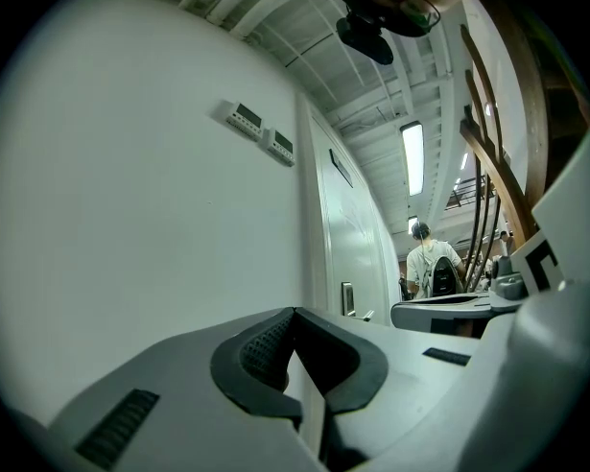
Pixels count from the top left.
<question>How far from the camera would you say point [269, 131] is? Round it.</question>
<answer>0.33 m.</answer>
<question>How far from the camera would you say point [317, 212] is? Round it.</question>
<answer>0.37 m.</answer>
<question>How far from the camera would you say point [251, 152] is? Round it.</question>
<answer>0.27 m.</answer>
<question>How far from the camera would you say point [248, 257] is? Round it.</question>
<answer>0.21 m.</answer>
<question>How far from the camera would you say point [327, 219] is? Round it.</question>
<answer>0.47 m.</answer>
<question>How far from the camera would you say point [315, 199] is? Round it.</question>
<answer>0.39 m.</answer>
